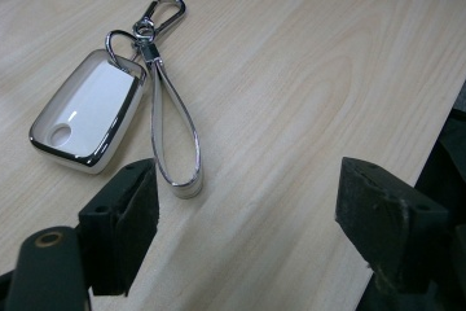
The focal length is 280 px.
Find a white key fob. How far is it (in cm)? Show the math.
Location: (82, 121)
Edge pixels: (57, 92), (126, 128)
Apparent size = √((126 - 57)² + (128 - 92)²) = 78 px
True size ≈ 4.1 cm
Depth = focal length · true size / apparent size = 280 · 4.1 / 78 = 14.7 cm
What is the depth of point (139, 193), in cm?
8.0
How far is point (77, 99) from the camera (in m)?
0.14
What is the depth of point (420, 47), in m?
0.17
